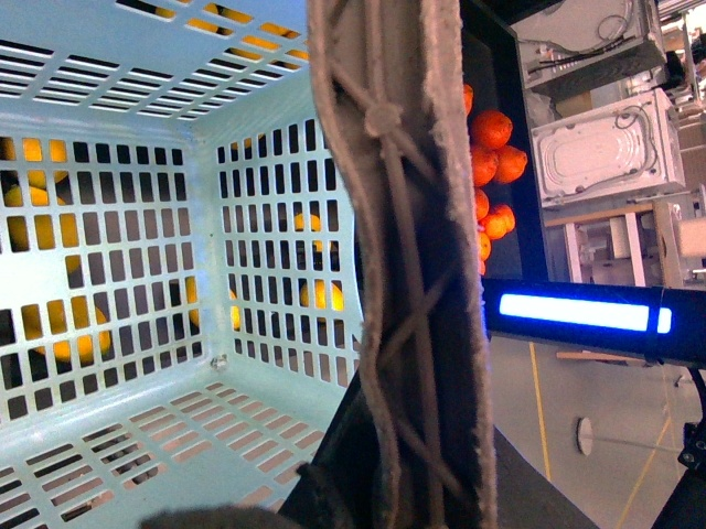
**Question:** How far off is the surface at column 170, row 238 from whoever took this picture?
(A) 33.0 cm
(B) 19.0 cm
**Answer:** A

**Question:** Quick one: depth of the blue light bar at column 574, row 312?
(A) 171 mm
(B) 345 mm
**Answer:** B

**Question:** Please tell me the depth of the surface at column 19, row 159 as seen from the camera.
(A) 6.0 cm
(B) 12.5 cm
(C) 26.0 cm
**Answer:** C

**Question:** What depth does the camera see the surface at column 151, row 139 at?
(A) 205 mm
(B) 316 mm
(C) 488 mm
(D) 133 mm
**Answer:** B

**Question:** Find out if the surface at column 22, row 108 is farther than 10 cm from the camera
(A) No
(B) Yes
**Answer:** B

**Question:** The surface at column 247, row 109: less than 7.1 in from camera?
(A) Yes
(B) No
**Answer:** B

